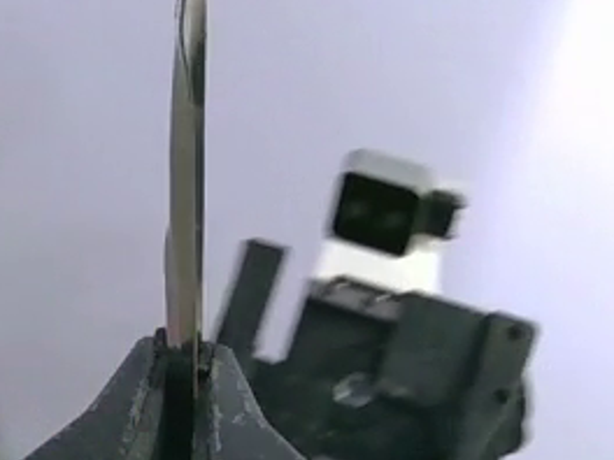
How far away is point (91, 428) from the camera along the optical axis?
10.1 cm

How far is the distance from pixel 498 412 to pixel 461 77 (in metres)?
0.57

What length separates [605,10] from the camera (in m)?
0.90

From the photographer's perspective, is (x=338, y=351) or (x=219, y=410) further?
(x=338, y=351)

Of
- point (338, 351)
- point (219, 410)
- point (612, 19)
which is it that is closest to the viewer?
point (219, 410)

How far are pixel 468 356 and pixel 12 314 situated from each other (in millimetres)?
633

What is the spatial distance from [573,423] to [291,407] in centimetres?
58.9

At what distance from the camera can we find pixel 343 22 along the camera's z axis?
90.4cm

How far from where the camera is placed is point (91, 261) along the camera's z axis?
915 millimetres

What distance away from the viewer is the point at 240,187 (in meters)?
0.91

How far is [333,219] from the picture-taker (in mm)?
449

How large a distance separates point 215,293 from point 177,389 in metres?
0.80

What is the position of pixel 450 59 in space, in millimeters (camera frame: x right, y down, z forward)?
(137, -166, 905)

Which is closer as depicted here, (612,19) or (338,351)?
(338,351)

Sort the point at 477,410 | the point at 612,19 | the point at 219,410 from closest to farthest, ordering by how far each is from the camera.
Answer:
the point at 219,410 < the point at 477,410 < the point at 612,19

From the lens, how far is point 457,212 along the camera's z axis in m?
0.44

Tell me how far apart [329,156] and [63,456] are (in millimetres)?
826

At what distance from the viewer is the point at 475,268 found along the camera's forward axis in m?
0.92

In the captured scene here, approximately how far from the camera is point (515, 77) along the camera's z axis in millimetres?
906

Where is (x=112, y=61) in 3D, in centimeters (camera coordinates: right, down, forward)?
(-19.5, -16.9, 90.4)

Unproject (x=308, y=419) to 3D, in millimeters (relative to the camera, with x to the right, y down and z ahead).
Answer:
(0, 86, 412)

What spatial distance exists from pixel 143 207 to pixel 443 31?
1.121 feet
